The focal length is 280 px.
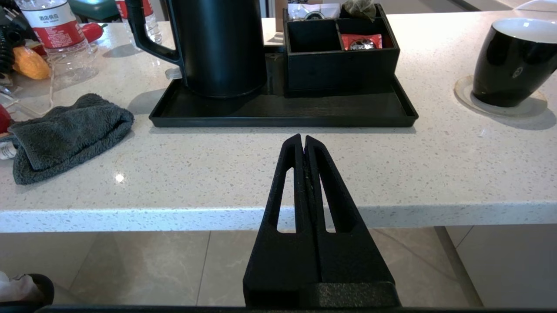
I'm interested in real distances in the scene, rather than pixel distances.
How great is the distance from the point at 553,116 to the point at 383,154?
0.841ft

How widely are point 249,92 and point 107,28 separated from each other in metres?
0.504

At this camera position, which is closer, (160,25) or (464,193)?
(464,193)

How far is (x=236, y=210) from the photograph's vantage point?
288mm

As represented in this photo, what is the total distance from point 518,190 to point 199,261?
1.110 m

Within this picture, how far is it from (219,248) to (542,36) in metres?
1.155

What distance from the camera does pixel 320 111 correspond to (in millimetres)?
404

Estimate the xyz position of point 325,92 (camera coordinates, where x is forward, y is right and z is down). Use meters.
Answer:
(0.441, 0.075, -0.107)

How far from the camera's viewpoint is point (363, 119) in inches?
14.56

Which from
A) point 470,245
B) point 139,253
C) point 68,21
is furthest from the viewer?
point 139,253

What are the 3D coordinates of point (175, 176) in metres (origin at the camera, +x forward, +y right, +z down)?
(0.322, -0.118, 0.018)

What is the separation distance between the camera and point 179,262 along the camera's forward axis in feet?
3.804

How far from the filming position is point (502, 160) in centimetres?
32.4

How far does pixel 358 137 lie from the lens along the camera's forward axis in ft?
1.189

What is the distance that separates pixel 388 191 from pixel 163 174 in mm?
250

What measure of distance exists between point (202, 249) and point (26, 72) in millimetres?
902

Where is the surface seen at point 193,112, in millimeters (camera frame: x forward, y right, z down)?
(407, -122, -69)

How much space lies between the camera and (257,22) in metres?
0.403

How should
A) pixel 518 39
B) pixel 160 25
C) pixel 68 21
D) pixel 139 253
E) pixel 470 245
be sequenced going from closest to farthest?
pixel 518 39
pixel 68 21
pixel 160 25
pixel 470 245
pixel 139 253

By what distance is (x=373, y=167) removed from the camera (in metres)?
0.323

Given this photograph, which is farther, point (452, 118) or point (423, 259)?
point (423, 259)

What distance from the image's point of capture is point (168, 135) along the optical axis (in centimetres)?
37.6

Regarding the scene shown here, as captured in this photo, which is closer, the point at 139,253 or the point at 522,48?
the point at 522,48
